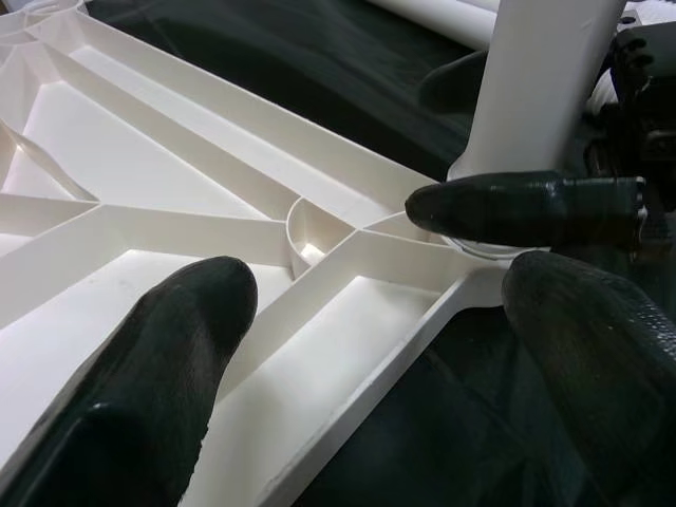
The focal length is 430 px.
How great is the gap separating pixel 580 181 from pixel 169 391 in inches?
4.85

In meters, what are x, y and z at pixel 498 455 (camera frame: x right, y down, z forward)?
(0.065, 0.084, 0.178)

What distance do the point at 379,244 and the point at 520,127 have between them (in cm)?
7.0

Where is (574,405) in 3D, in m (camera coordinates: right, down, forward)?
(0.041, 0.026, 0.075)

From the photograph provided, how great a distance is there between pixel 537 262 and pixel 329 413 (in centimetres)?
10.2

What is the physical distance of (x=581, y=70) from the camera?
13.0 cm

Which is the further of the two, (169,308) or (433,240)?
(433,240)

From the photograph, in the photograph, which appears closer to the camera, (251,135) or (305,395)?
(305,395)

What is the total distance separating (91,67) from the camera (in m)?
0.364

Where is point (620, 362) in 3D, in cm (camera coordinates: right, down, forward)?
(4.2, 1.6, 6.4)

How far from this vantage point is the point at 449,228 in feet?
0.493

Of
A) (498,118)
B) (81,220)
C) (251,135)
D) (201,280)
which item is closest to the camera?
(201,280)

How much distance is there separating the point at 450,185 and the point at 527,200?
0.027 m

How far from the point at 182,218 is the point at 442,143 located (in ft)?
0.651

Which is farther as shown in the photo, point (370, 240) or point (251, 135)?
point (251, 135)

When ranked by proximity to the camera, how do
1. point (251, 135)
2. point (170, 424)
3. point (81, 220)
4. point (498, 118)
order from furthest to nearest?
point (251, 135)
point (81, 220)
point (498, 118)
point (170, 424)

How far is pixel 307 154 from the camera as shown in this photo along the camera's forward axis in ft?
0.881

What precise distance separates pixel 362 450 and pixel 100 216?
16.3 centimetres

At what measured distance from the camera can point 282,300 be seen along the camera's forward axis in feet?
0.570

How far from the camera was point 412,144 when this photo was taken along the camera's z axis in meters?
0.318

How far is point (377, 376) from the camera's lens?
0.499 feet

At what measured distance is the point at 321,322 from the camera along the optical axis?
18.9 cm

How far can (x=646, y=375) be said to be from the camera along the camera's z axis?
0.060 meters
